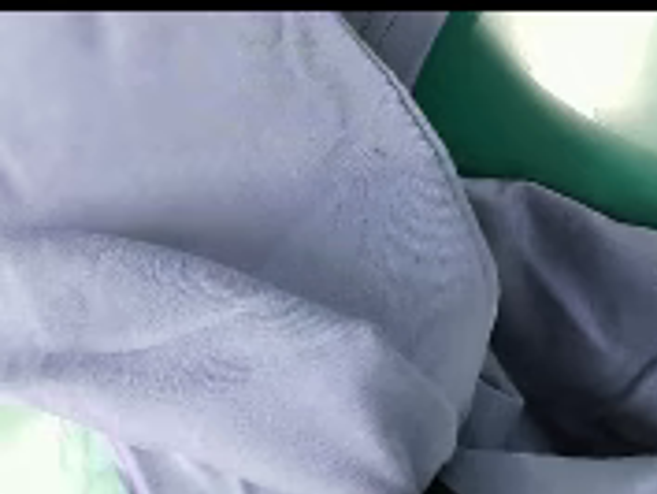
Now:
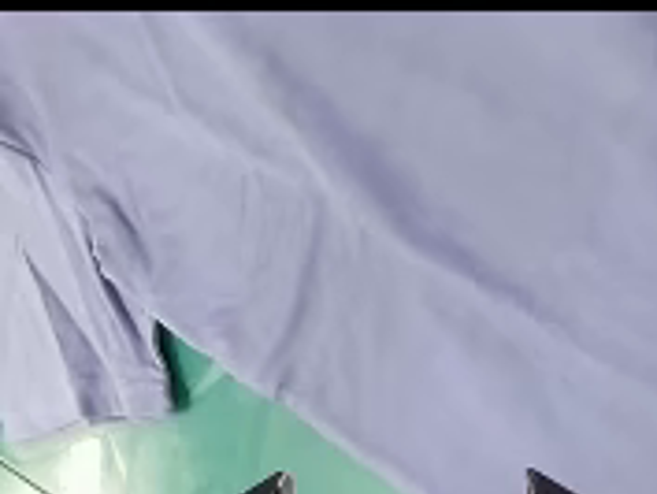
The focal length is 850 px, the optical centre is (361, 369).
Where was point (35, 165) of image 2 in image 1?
out of view
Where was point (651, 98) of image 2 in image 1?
out of view
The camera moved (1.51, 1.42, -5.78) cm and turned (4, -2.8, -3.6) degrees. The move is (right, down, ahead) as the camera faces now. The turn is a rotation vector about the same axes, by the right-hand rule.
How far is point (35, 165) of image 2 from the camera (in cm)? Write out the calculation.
Same point in image 1: out of view, so can't triangulate
Estimated depth ≈ 48.4 cm
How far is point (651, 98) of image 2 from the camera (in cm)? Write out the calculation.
Same point in image 1: out of view, so can't triangulate
Estimated depth ≈ 29.1 cm
